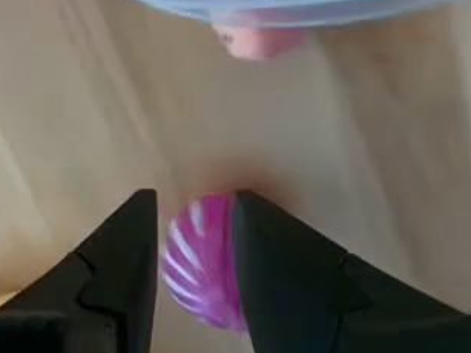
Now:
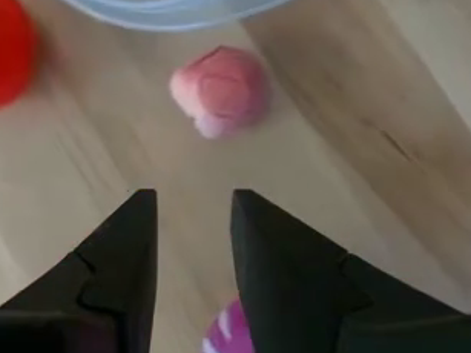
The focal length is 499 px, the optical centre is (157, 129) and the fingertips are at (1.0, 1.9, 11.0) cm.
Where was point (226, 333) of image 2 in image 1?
[198, 229]
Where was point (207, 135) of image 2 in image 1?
[234, 54]
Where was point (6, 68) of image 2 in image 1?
out of view
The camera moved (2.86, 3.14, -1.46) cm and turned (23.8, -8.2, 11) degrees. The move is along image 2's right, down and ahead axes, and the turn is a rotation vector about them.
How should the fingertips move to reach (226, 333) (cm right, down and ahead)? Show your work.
In image 1: (198, 229)
Lens distortion: small
With the camera's turn undone = (198, 229) rotated by (-23.8, 8.2, -11) degrees = (333, 465)
Parallax in y = 465 - 333 = 132 px
Pixels from centre = 465 - 129 = 336 px
Depth = (focal length × move down - pixels from centre × move ahead) / parallax = (499 × 3.14 - 336 × (-1.46)) / 132 = (1566.86 - (-490.56)) / 132 = 2057.42 / 132 = 15.6 cm
Right of the camera = (x - centre x) × depth / focal length = (226 - 157) × 15.6 / 499 = 2.2 cm
Down from the camera = (y - centre y) × depth / focal length = (333 - 129) × 15.6 / 499 = 6.4 cm
Offset = (right, down, depth) - fingertips = (2.2, 6.4, 15.6) - (1.0, 1.9, 11.0) = (1.2, 4.5, 4.6) cm
Is that point where the fingertips would close? no
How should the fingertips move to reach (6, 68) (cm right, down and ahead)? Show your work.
In image 1: out of view, so can't triangulate
Depth ≈ 18.3 cm
Right of the camera = (x - centre x) × depth / focal length = (6 - 157) × 18.3 / 499 = -5.5 cm
Down from the camera = (y - centre y) × depth / focal length = (68 - 129) × 18.3 / 499 = -2.2 cm
Offset = (right, down, depth) - fingertips = (-5.5, -2.2, 18.3) - (1.0, 1.9, 11.0) = (-6.5, -4.1, 7.3) cm
Is that point where the fingertips would close? no
